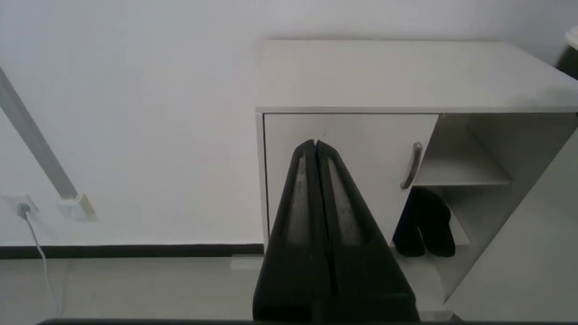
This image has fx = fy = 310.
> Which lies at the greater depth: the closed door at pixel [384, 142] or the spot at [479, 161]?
The spot at [479, 161] is deeper.
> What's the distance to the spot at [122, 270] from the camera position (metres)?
Approximately 1.050 metres.
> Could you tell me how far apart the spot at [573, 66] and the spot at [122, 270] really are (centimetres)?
Just about 137.5 centimetres.
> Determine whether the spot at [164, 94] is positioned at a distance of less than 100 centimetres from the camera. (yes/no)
Yes
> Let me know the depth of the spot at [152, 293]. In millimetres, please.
Depth: 1001 millimetres.
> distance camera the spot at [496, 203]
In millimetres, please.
Its depth is about 659 millimetres.
